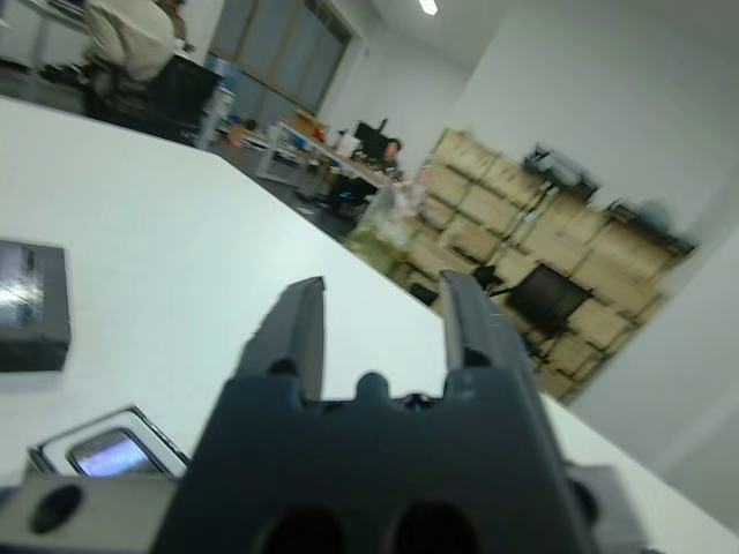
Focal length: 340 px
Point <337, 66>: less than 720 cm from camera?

yep

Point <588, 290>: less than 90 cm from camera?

nope

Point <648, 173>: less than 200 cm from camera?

nope

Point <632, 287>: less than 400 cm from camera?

yep

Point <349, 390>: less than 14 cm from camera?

nope

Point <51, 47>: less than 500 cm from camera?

yep

